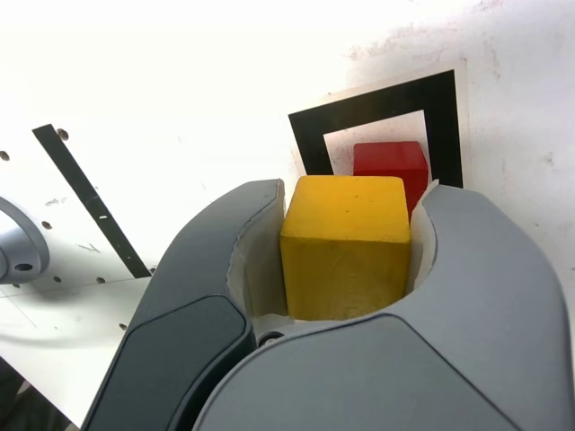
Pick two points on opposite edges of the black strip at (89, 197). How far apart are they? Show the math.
Actual span ≈ 14.9 cm
Edges: (41, 127), (145, 277)
Apparent span = √((145 − 41)² + (277 − 127)²) = 183 px
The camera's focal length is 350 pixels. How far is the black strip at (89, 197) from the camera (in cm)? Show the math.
Distance from the camera = focal length × actual span / apparent span = 350 × 14.9 / 183 = 28.5 cm
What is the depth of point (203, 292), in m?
0.078
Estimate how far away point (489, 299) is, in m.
0.065
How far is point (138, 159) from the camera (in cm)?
25.8
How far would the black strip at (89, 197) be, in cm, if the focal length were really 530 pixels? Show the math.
Distance from the camera = focal length × actual span / apparent span = 530 × 14.9 / 183 = 43.2 cm
